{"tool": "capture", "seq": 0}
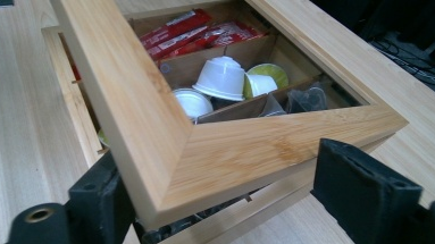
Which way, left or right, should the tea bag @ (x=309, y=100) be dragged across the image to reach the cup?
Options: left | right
left
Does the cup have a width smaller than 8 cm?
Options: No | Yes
Yes
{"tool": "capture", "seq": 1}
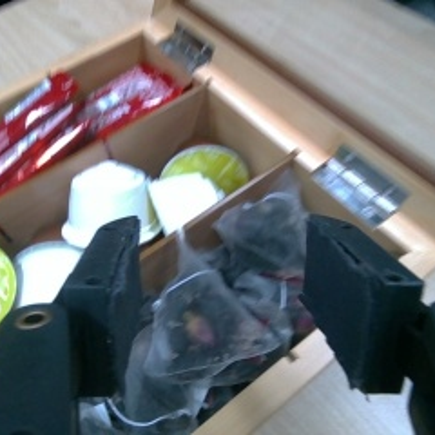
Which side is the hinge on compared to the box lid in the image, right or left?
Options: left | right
left
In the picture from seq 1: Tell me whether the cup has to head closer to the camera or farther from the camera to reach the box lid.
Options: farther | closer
farther
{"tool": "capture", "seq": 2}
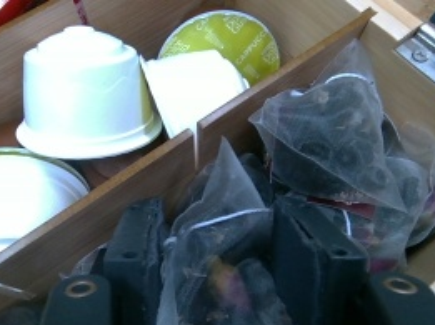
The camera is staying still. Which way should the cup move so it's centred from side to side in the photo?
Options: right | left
right
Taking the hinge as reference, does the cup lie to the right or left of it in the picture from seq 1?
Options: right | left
left
